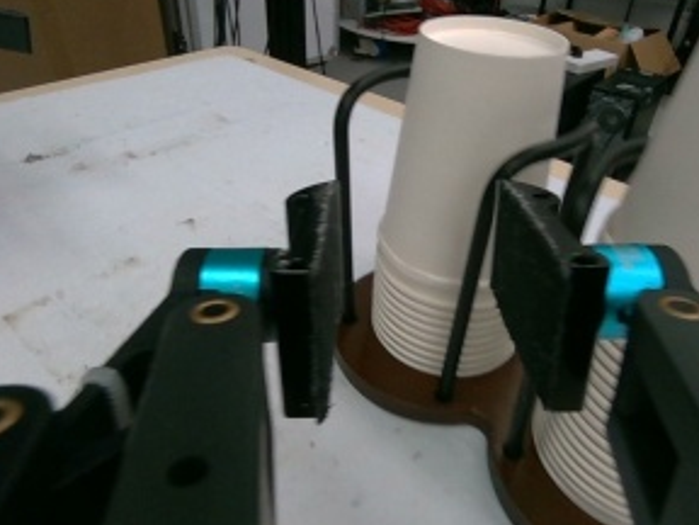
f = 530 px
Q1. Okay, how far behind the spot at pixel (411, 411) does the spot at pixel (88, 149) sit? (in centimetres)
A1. 21.4 centimetres.

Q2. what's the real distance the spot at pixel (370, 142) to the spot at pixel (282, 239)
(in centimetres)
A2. 16.6 centimetres.

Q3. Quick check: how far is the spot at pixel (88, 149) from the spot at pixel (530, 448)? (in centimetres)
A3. 41.1 centimetres.

